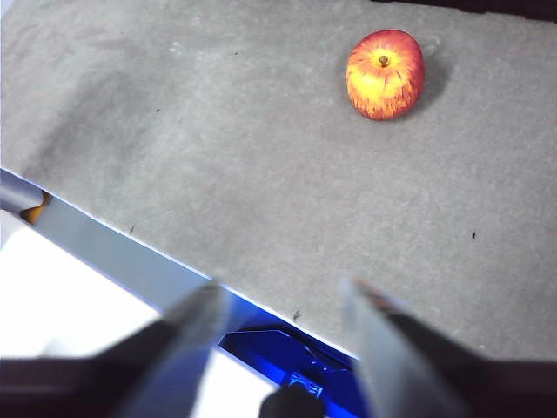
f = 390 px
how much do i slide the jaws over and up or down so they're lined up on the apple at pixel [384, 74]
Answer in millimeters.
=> Right by 83 millimeters / up by 57 millimeters
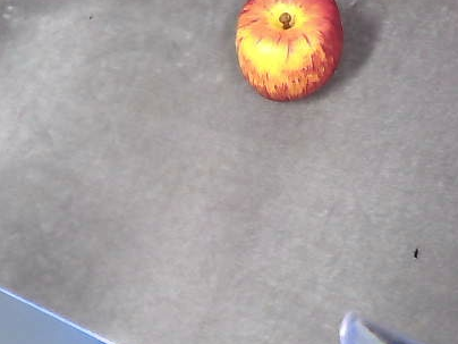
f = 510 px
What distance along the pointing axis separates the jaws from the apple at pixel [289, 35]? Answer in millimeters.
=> 221 millimeters
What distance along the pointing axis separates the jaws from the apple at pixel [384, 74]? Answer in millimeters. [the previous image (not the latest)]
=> 232 millimeters
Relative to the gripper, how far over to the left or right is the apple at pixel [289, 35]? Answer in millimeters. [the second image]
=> Right by 73 millimeters
